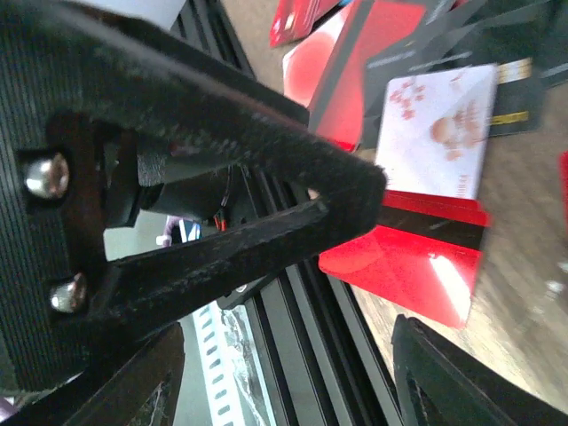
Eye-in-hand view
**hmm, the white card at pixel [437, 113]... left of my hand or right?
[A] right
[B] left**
[A] right

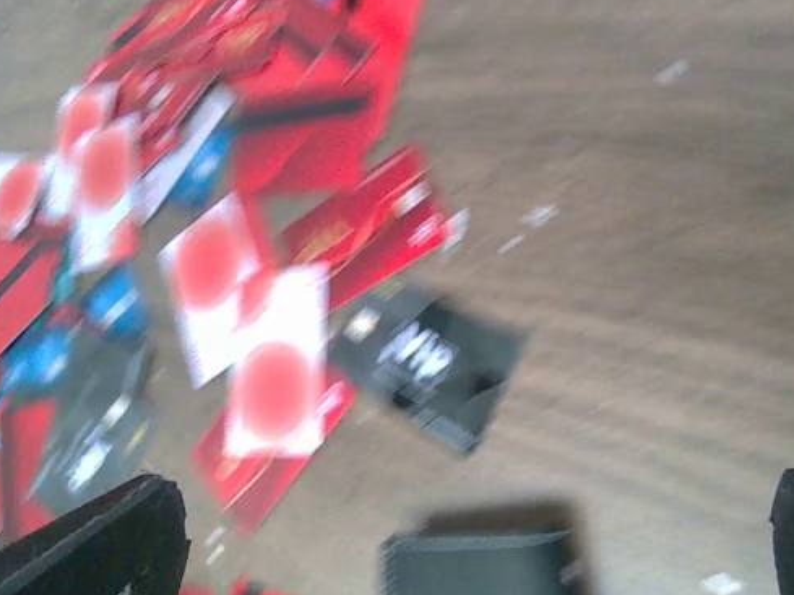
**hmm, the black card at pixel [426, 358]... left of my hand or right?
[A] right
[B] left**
[B] left

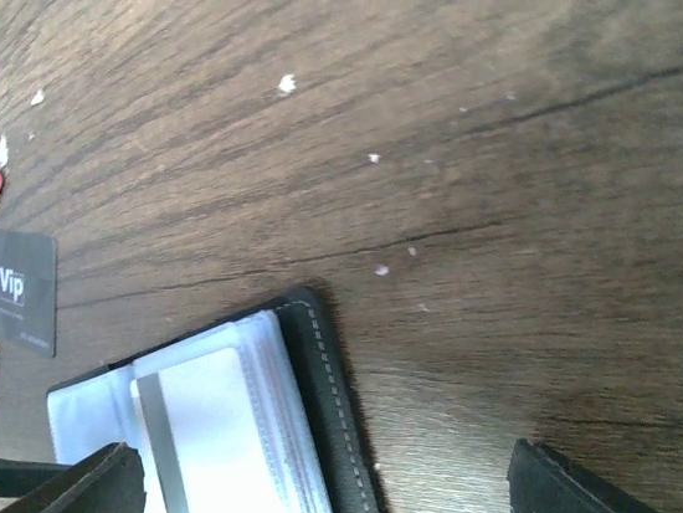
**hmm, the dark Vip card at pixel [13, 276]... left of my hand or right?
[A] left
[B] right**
[A] left

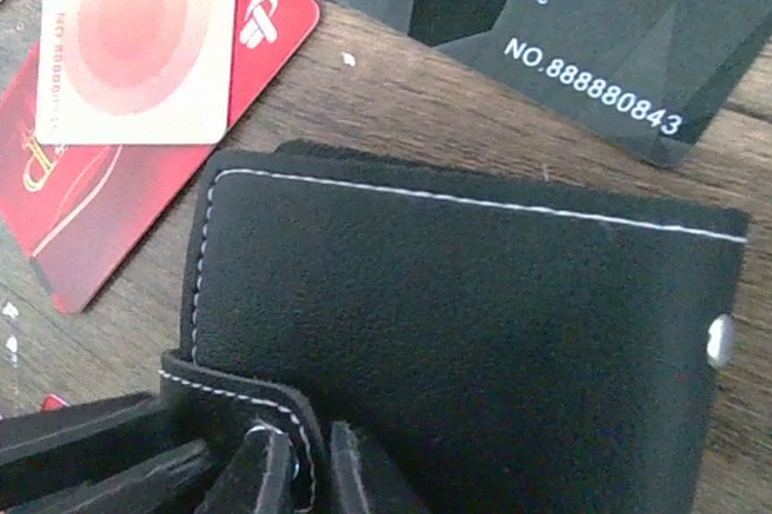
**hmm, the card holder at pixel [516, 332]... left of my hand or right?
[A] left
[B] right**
[B] right

